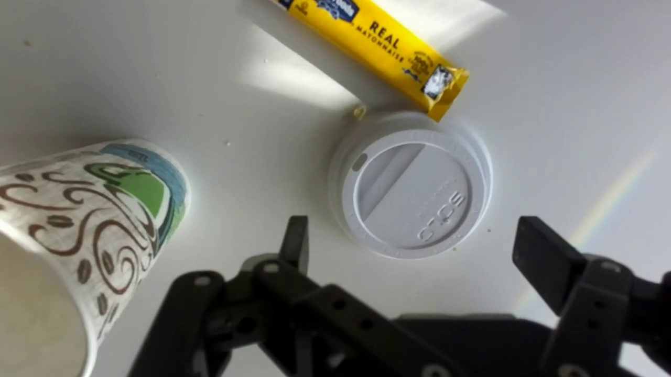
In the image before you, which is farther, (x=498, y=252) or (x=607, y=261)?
(x=498, y=252)

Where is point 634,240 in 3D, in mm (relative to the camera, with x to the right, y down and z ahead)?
(175, 30, 227)

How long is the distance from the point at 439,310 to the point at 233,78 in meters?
0.191

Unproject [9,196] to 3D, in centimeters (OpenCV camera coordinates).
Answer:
(-10.4, 0.2, 12.2)

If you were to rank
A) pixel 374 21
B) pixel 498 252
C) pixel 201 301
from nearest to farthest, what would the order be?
1. pixel 201 301
2. pixel 374 21
3. pixel 498 252

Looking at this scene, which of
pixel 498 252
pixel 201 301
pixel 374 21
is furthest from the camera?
pixel 498 252

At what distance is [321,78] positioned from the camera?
201mm

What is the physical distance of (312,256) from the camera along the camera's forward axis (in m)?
0.242

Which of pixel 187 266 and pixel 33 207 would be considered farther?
pixel 187 266

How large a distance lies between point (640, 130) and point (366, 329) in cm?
20.4

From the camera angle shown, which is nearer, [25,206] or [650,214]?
[25,206]

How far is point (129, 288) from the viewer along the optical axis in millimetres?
150

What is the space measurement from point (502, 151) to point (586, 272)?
109 millimetres

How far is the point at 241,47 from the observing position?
0.197m

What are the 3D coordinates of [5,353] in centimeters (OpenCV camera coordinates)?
(-11.6, 5.7, 13.4)

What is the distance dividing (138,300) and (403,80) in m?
0.224

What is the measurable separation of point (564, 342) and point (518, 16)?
0.164 meters

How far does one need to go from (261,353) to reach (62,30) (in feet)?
0.760

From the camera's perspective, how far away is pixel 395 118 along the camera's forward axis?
20.5 centimetres

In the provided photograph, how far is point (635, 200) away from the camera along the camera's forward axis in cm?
21.8

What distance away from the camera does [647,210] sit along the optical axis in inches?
8.65

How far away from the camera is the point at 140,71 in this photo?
20.4cm

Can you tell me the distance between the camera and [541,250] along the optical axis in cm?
13.9
